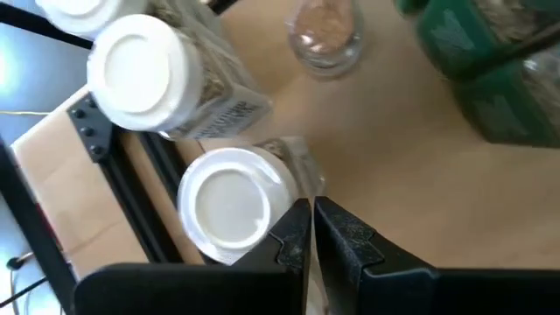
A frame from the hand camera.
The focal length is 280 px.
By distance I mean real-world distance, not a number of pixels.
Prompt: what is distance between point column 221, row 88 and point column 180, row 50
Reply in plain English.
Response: Estimated: 2.8 cm.

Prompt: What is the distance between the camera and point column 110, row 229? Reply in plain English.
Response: Roughly 30.3 cm.

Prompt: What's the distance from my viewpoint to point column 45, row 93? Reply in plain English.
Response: About 129.0 cm from the camera.

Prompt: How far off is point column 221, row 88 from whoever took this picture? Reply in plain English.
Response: Maybe 13.2 cm.

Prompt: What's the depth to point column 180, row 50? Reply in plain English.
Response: About 10.8 cm.

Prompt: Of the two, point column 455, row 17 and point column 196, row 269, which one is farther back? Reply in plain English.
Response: Point column 455, row 17 is further away.

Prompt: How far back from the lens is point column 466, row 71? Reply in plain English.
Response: Estimated at 14.4 cm.

